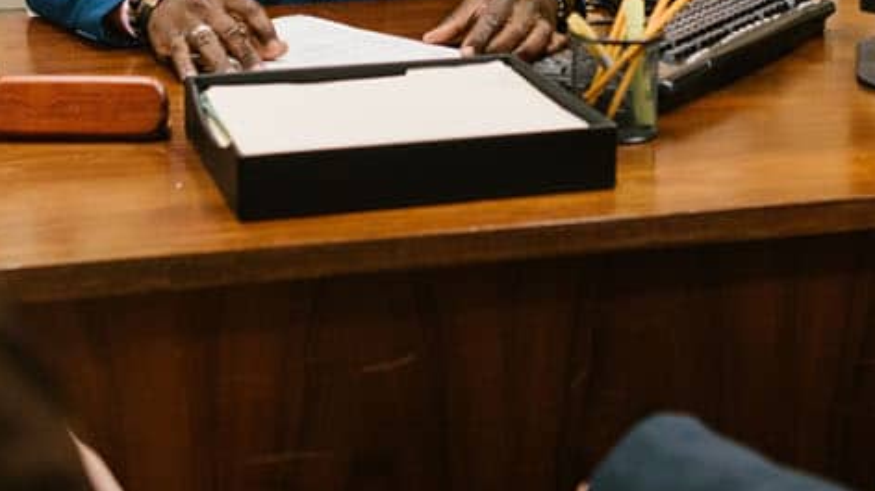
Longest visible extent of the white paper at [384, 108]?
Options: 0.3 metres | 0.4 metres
0.3 metres
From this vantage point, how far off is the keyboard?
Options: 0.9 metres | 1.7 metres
1.7 metres
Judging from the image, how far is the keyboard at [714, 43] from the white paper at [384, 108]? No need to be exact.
0.4 metres
